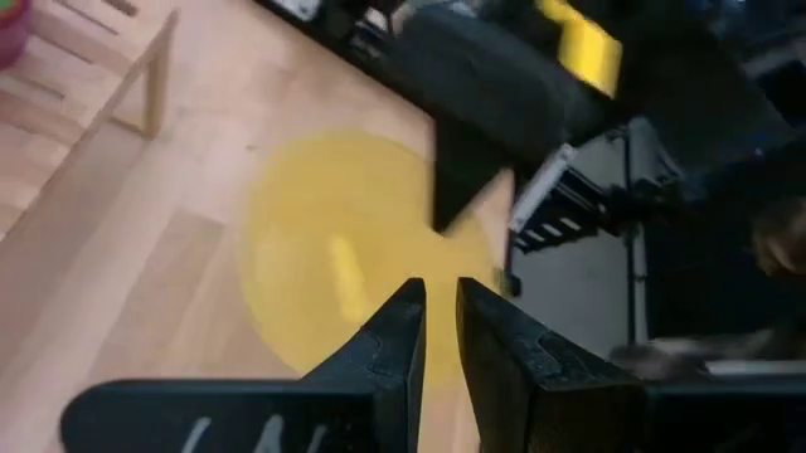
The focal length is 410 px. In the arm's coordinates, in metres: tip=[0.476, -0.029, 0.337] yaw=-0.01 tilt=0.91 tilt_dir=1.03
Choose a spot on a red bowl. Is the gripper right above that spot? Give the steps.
Red bowl: pixel (20, 27)
Spot straight below the gripper: (216, 371)
Error right in the image ≈ -0.149 m
Error up in the image ≈ 0.148 m
Image right, in the arm's axes = (cos(yaw), sin(yaw)) = (cos(-0.01), sin(-0.01)) = (1.000, -0.010)
Image up, in the arm's axes = (-sin(yaw), cos(yaw)) = (0.010, 1.000)
Move = error right * image right + error up * image up = -0.149 * (1.000, -0.010) + 0.148 * (0.010, 1.000) = (-0.148, 0.149) m
Target = tip + move = (0.476, -0.029) + (-0.148, 0.149) = (0.328, 0.120) m
Length of the move = sqrt((-0.148)^2 + 0.149^2) = 0.210 m
Lined up (within 0.02 m)? 0.210 >= 0.02, so no
